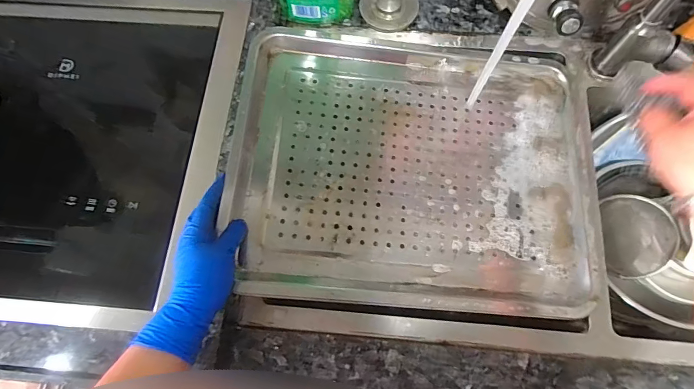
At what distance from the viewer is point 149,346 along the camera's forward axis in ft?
1.158

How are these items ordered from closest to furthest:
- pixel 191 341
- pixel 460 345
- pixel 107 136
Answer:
1. pixel 191 341
2. pixel 460 345
3. pixel 107 136

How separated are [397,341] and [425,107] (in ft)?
0.971

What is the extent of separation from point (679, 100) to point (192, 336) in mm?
488

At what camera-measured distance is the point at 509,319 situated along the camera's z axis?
0.430m

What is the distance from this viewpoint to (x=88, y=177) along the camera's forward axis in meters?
1.029

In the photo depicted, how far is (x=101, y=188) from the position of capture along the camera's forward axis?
1110 mm

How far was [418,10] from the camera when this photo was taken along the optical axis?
55.7 centimetres

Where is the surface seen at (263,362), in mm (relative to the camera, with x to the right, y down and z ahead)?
(-92, 187, 430)

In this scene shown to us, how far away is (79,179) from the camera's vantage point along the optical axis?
993mm

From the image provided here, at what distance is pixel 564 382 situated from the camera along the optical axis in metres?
0.411

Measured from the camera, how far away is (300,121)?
488 millimetres

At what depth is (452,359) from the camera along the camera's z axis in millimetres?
422

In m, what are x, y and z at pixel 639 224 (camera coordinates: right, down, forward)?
(0.419, 0.043, 0.535)

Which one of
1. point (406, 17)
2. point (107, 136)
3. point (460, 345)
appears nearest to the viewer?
point (460, 345)

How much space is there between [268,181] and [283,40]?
0.190 m

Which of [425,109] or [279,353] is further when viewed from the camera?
[425,109]

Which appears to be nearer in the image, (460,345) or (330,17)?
(460,345)

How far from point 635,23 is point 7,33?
875 mm

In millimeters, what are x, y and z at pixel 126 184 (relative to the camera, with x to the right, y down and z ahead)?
(-694, -31, 1232)

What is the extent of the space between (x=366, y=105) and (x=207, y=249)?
0.264 m

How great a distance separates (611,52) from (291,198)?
45.6cm

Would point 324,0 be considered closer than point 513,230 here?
No
